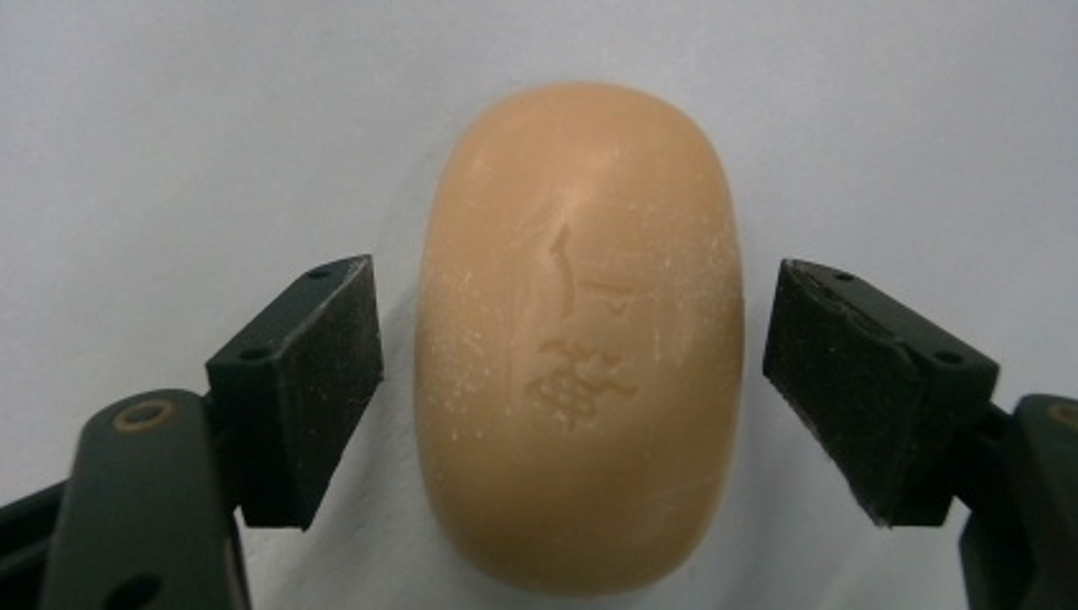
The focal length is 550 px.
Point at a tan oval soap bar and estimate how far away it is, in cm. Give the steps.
Pixel: (578, 334)
Edges: (418, 339), (741, 339)
Apparent size = 741 - 418 = 323 px
Real size ≈ 5.3 cm
Depth = focal length * real size / apparent size = 550 * 5.3 / 323 = 9.0 cm
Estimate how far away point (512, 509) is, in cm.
8.3
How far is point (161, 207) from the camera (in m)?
0.118
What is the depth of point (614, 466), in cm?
8.2
